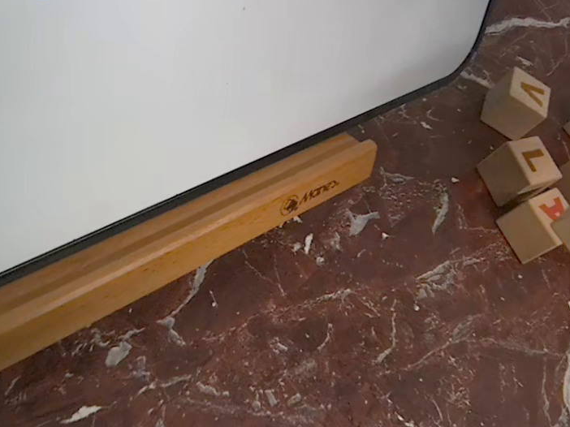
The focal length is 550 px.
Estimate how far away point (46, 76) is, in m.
0.17
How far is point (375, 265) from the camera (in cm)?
31.2
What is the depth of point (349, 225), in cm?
31.9
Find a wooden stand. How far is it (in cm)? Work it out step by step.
Location: (58, 299)
Edges: (162, 214), (190, 271)
Size in the image = √((190 − 162)² + (271 − 214)²) = 64 px
Real size ≈ 2.4 cm
Distance from the camera = focal length × real size / size in the image = 550 × 2.4 / 64 = 20.6 cm
